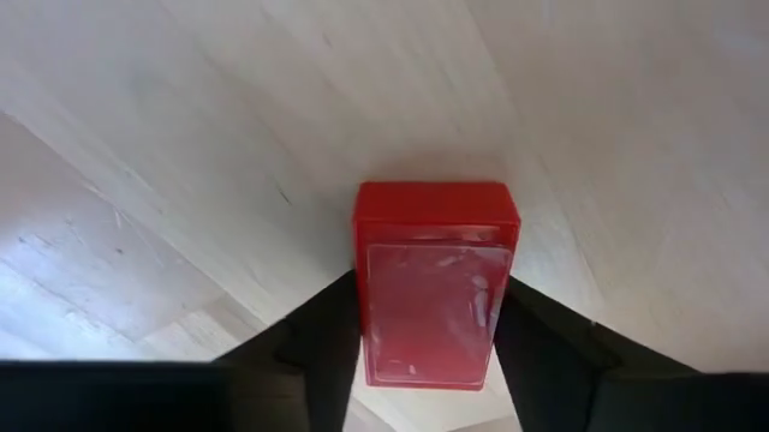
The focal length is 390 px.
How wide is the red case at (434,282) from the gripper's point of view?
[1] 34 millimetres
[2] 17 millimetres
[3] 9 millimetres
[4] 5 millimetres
1
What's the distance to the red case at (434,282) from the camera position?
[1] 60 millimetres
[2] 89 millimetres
2
